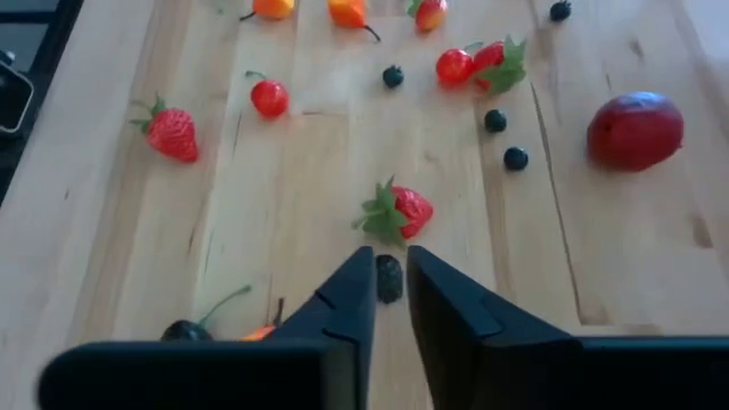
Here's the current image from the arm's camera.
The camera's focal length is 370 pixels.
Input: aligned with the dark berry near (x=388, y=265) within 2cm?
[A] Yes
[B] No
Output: [B] No
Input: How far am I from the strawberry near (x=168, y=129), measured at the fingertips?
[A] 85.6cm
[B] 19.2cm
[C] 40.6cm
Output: [B] 19.2cm
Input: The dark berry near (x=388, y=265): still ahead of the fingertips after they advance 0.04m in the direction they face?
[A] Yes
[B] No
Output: [A] Yes
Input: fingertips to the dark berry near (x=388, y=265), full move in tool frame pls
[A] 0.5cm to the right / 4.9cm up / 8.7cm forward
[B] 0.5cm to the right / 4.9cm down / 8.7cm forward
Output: [B] 0.5cm to the right / 4.9cm down / 8.7cm forward
